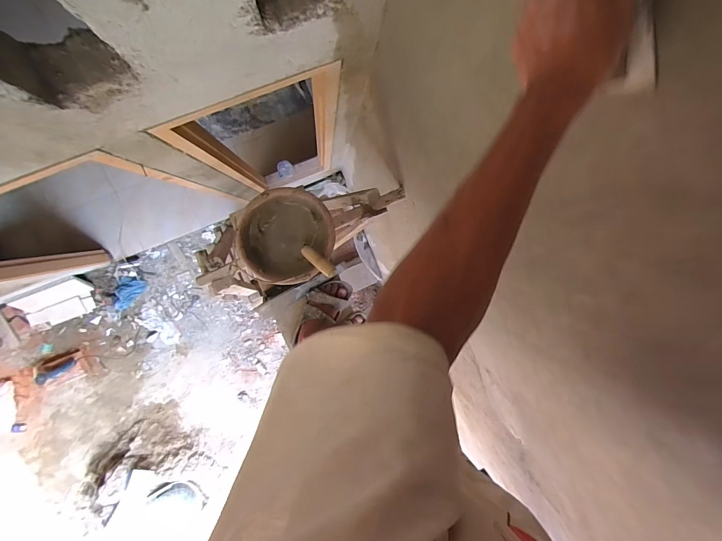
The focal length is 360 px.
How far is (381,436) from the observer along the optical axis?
179 mm

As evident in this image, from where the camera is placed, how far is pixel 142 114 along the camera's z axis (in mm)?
786

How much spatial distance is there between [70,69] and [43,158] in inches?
10.90

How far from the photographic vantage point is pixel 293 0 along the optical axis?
2.198ft

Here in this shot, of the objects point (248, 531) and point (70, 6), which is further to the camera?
point (70, 6)

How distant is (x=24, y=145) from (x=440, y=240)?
3.132ft

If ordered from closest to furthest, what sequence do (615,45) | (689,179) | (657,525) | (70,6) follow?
(615,45), (689,179), (70,6), (657,525)

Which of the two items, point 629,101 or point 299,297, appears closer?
point 629,101

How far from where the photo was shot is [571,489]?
2.627ft

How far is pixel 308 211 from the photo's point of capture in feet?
3.373

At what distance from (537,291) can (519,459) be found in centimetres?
78.9

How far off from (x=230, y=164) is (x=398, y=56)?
105.4cm

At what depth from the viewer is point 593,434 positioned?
0.611 meters

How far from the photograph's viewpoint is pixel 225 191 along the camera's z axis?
2.048m

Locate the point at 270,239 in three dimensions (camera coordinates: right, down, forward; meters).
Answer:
(-0.258, -0.088, 1.018)

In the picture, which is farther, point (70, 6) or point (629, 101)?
point (70, 6)

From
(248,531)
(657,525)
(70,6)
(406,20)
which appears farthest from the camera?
(406,20)

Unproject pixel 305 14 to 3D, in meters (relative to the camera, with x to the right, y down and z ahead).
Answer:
(-0.105, -0.487, 0.680)

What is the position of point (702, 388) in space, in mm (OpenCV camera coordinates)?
(336, 116, 352)

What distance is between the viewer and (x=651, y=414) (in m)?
0.446

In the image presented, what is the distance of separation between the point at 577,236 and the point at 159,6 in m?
0.651

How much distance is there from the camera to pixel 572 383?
0.610 metres

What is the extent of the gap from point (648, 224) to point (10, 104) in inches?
36.35
